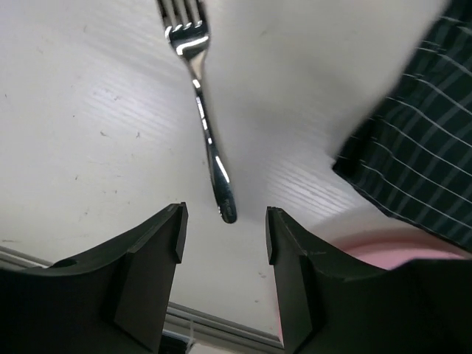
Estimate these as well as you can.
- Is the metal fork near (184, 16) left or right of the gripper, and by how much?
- Left 2.5 cm
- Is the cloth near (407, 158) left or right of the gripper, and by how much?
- Right 12.7 cm
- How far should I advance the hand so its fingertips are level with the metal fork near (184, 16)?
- 9.8 cm
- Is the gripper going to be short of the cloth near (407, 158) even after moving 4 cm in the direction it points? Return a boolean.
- True
